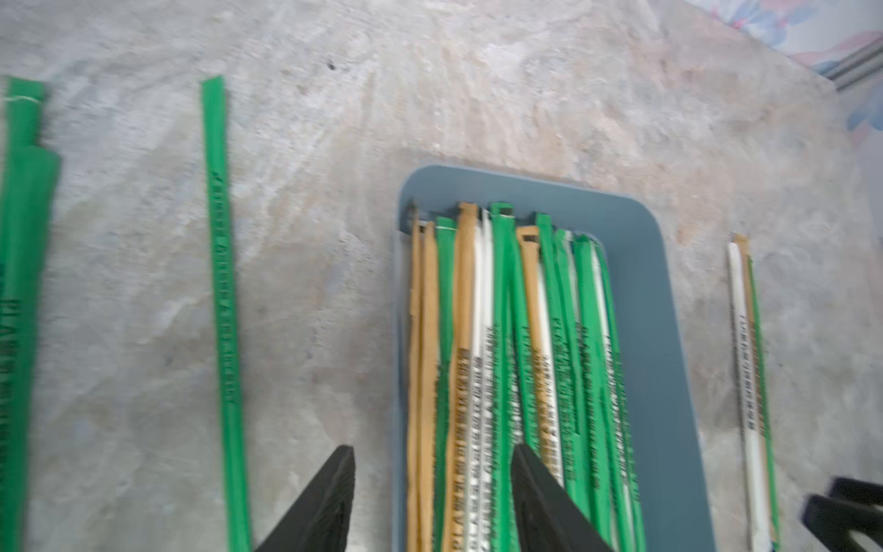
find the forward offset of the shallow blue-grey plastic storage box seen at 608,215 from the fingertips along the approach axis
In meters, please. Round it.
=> Around 0.15 m forward.
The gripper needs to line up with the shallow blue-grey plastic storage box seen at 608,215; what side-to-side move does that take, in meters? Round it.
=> It's 0.12 m right.
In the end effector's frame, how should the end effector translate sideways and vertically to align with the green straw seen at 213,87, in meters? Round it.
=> It's 0.13 m left and 0.10 m up.
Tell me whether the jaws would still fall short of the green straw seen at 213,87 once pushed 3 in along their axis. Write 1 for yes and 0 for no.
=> 1
